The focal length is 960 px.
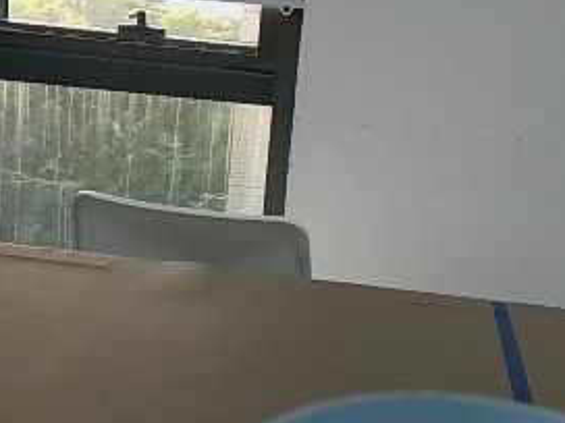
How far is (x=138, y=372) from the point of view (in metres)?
0.49

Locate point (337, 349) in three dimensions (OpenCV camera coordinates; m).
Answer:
(0.032, 0.079, 0.546)

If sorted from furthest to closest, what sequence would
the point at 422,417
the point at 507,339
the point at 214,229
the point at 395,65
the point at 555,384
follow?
the point at 395,65, the point at 214,229, the point at 507,339, the point at 555,384, the point at 422,417

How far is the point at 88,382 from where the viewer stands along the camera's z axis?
18.54 inches

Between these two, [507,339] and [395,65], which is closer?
[507,339]

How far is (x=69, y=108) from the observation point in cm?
221.4

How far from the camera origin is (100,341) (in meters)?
0.53

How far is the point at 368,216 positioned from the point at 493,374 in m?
1.26

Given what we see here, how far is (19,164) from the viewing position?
2.26 m

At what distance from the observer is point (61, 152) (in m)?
2.24

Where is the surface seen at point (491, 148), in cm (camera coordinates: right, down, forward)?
(38.2, -11.6, 172.7)

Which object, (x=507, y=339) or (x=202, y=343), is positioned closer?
(x=202, y=343)

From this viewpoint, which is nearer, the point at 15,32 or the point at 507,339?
the point at 507,339

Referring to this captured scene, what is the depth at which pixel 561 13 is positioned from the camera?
1.67m

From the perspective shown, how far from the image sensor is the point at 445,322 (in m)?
0.62

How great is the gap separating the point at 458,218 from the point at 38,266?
119.5 cm

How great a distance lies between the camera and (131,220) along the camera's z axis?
130.0cm

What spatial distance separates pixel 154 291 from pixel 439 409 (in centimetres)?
44.7

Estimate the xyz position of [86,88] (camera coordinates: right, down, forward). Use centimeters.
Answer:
(-43.9, -27.9, 219.5)

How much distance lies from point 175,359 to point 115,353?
32 mm

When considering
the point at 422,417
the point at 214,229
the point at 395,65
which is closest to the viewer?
the point at 422,417

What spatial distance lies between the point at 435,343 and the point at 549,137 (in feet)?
4.01

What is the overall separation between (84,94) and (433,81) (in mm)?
863
